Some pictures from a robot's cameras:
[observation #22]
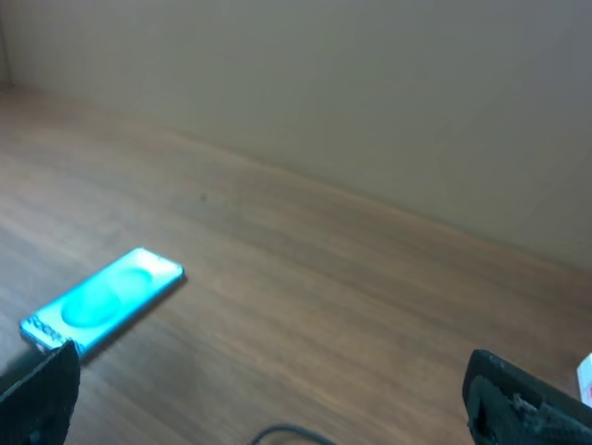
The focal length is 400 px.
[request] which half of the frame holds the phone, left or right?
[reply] left
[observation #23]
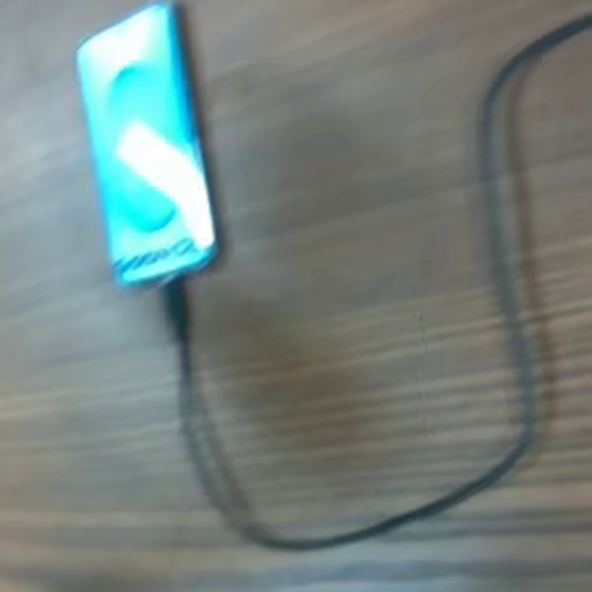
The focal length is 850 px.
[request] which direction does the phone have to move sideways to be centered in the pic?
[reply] right
